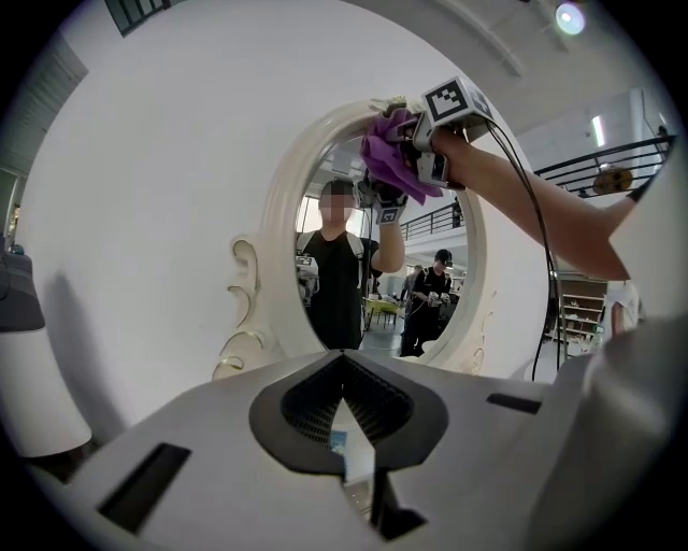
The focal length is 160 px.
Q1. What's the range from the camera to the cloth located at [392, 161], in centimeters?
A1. 27.4

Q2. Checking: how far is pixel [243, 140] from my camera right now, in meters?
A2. 0.192

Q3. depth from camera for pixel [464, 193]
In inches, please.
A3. 14.3

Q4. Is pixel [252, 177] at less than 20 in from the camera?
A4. yes

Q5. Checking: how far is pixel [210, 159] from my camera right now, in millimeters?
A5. 182

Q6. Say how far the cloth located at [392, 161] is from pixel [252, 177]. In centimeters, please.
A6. 25.4

